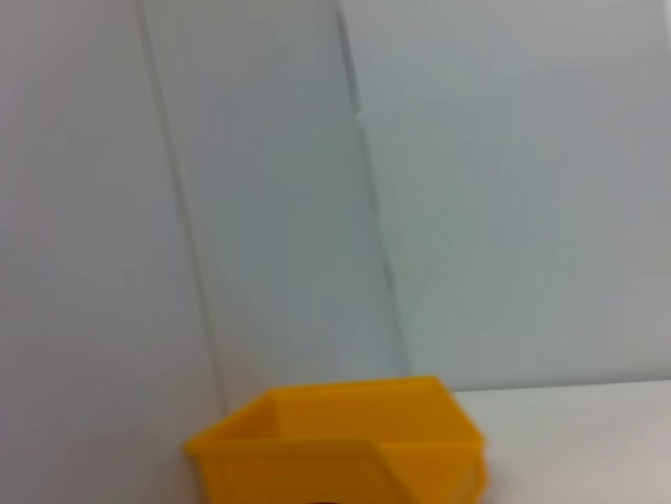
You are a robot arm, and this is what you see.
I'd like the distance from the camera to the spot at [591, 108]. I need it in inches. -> 30.8 inches
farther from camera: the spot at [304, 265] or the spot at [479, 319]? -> the spot at [479, 319]
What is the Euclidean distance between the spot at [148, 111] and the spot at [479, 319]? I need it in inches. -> 21.6 inches
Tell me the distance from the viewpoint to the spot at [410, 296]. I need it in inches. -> 36.5 inches
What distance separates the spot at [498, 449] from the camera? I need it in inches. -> 27.5 inches
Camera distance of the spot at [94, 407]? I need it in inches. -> 18.0 inches
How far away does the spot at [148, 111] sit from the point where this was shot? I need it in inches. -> 21.4 inches
